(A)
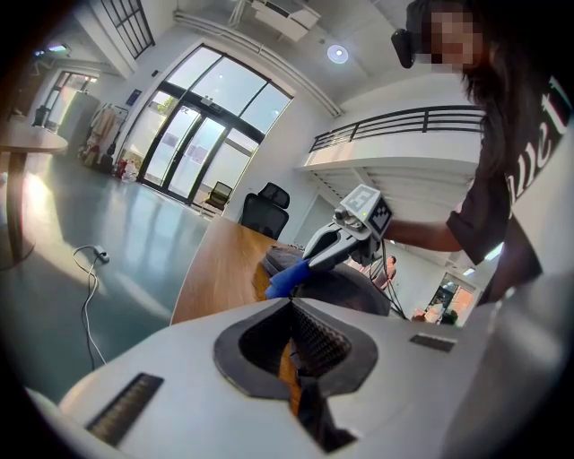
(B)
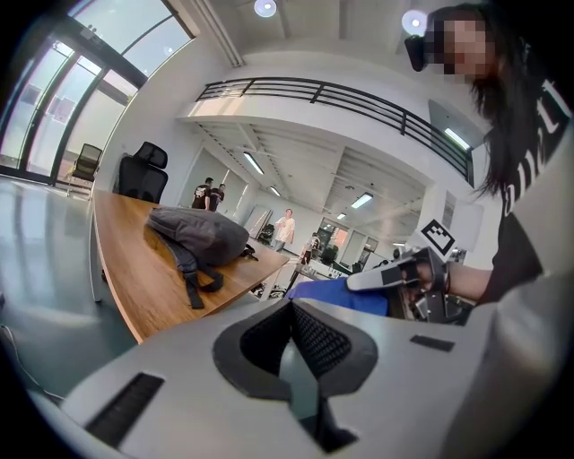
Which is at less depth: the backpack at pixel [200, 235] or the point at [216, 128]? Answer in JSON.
{"value": "backpack at pixel [200, 235]"}
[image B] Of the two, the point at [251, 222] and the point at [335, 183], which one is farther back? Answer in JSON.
{"value": "point at [251, 222]"}
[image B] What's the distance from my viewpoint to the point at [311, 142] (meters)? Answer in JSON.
{"value_m": 2.29}
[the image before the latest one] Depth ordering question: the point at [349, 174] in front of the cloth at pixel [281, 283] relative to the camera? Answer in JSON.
{"value": false}
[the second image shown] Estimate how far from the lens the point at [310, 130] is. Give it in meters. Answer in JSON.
{"value_m": 1.68}
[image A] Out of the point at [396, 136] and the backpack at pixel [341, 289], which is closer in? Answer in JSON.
{"value": "backpack at pixel [341, 289]"}
